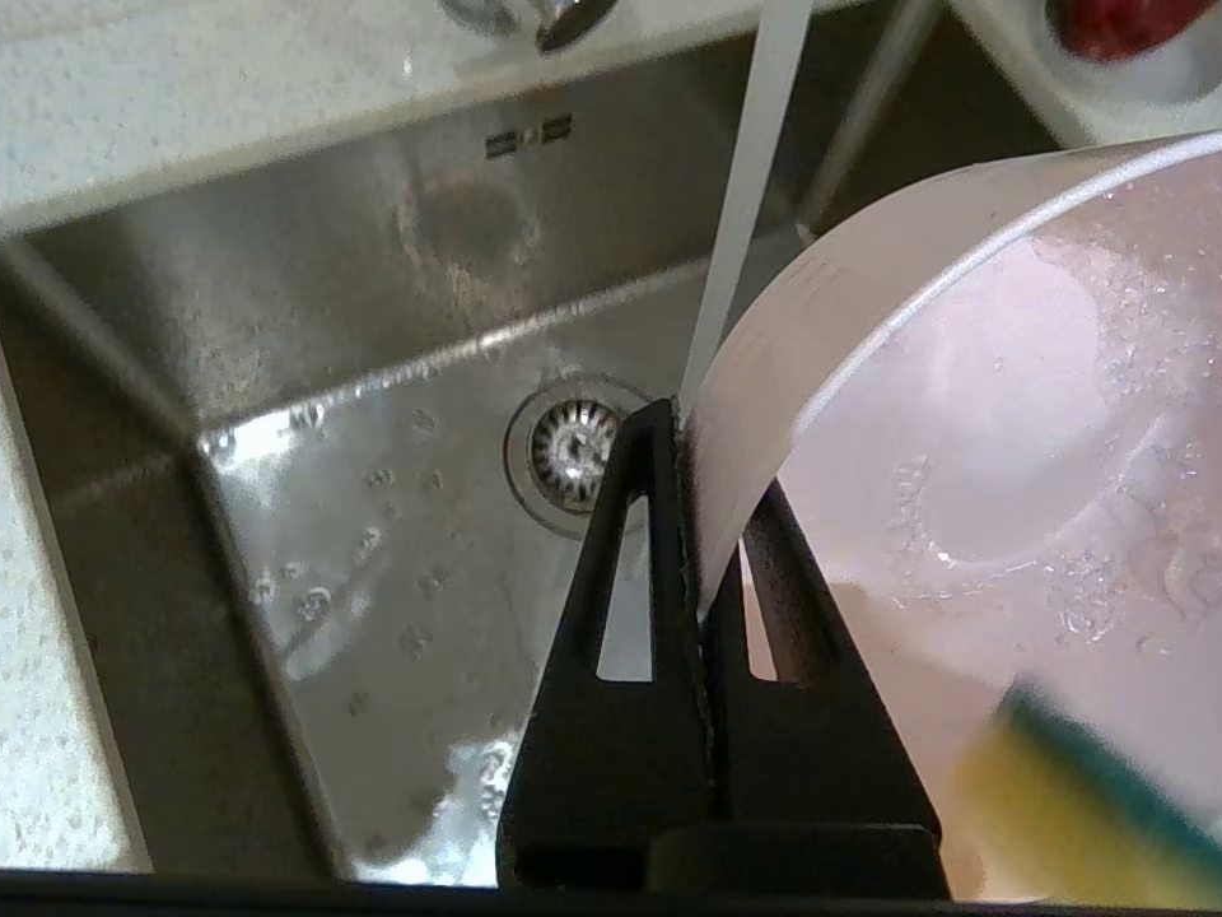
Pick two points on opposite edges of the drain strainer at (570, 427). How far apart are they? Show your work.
Physical size ≈ 10.7 cm
Edges: (530, 513), (594, 377)
Apparent size = √((594 − 530)² + (513 − 377)²) = 150 px
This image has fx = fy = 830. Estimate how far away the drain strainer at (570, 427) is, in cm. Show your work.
Distance from the camera = focal length × physical size ÷ apparent size = 830 × 10.7 ÷ 150 = 59.2 cm
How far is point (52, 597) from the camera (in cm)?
27.9
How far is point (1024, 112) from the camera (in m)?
0.439
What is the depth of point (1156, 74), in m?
0.433
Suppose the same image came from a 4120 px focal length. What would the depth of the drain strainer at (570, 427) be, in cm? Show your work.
Distance from the camera = focal length × physical size ÷ apparent size = 4120 × 10.7 ÷ 150 = 293.9 cm
